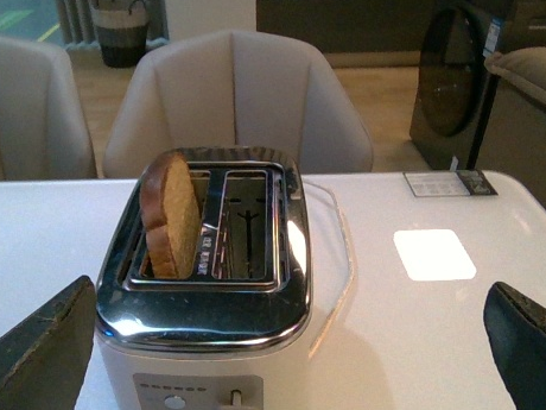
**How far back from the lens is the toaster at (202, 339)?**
11.3 in.

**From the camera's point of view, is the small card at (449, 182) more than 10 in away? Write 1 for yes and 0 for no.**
1

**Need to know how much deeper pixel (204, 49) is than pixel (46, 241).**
9.9 in.

